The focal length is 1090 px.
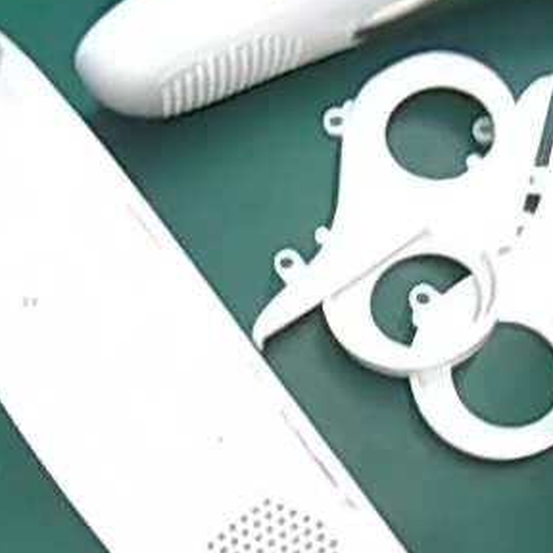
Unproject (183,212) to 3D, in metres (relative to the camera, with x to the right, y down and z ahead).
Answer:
(-0.024, -0.017, 0.283)

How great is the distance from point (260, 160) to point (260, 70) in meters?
0.027

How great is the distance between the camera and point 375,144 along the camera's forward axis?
11.47 inches

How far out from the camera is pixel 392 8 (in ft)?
0.939

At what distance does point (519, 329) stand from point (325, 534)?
75mm

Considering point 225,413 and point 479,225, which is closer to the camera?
point 225,413

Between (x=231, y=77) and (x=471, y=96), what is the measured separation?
0.066 m

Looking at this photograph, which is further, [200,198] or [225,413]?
[200,198]

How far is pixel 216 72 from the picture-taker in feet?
0.893

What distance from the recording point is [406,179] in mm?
289

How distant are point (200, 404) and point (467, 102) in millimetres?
110

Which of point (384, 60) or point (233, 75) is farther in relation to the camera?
point (384, 60)

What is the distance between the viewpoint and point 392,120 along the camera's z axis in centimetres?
29.4

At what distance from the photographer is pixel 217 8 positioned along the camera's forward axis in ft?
0.866

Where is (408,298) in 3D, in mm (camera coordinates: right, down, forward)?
(34, 6, 281)

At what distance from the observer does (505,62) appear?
306 mm

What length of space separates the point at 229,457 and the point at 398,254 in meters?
0.071

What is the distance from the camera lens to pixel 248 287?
0.280 meters

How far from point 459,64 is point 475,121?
1.6 cm

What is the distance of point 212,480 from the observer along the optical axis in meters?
0.255

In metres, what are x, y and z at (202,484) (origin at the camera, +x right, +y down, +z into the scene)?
(-0.018, 0.049, 0.254)
